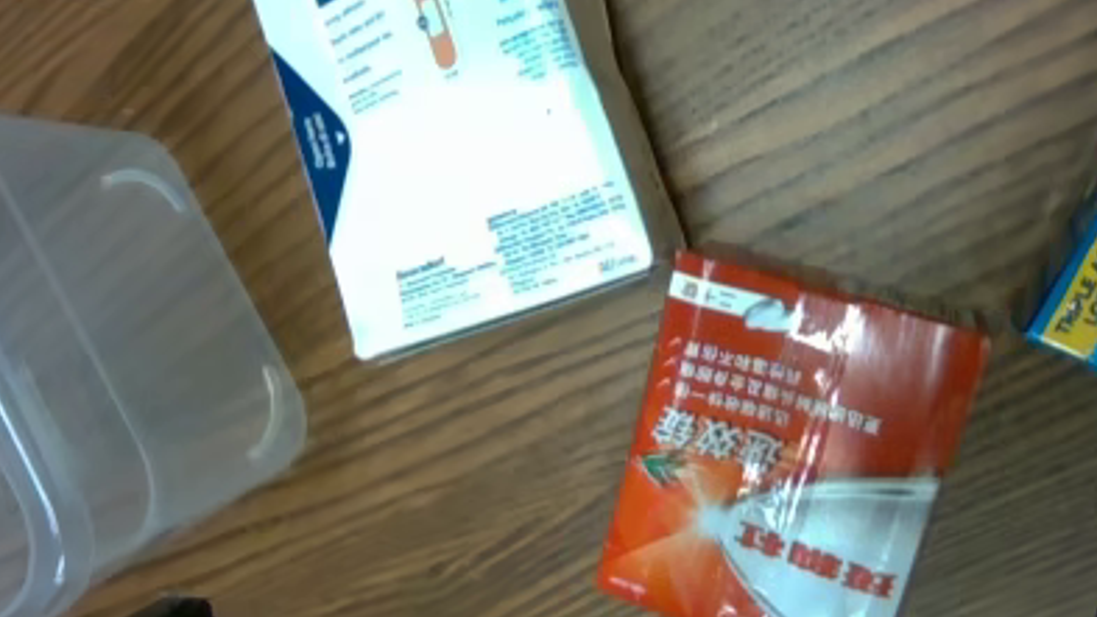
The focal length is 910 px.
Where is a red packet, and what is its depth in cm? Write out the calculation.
Position in the image: (810, 386)
Edge pixels: (637, 428), (928, 515)
Size in pixels = sqrt((928 - 637)^2 + (515 - 428)^2) = 304 px
True size ≈ 6.8 cm
Depth = focal length * true size / size in pixels = 910 * 6.8 / 304 = 20.4 cm
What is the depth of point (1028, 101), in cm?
21.0
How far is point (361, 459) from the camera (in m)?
0.27
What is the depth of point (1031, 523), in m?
0.22
